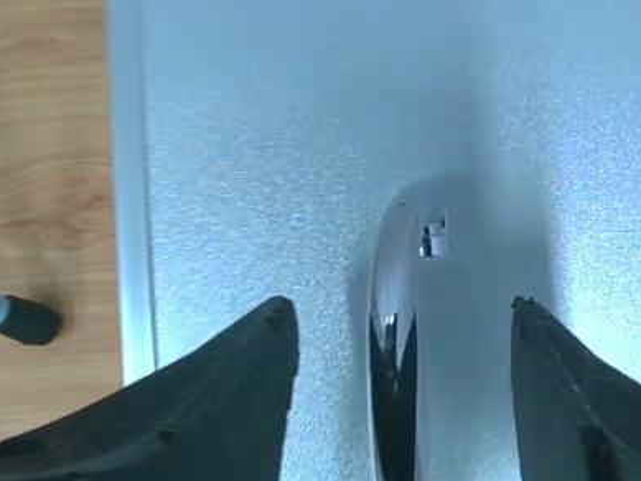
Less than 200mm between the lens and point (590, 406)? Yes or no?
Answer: yes
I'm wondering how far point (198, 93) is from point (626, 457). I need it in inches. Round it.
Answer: 6
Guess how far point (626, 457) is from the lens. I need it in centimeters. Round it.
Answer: 6
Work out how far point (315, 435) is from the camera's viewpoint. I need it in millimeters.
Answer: 179
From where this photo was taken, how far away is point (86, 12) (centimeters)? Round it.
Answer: 36
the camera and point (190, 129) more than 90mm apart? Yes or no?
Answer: yes
